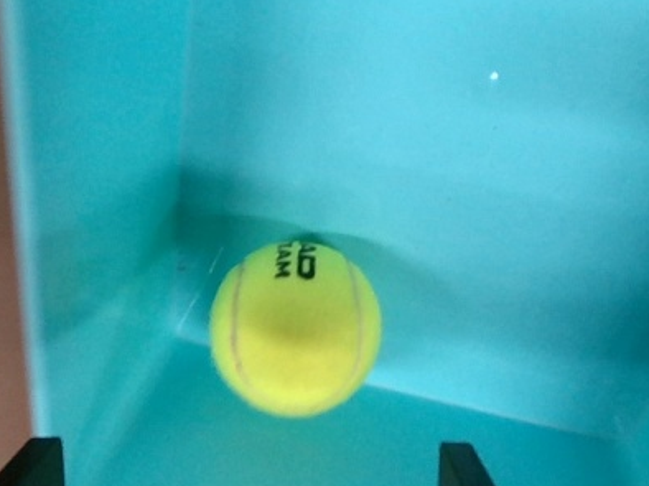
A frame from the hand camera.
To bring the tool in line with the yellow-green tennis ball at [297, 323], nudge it right.
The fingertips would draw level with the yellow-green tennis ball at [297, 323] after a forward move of 0.057 m.
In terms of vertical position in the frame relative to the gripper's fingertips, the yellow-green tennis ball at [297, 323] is further up.
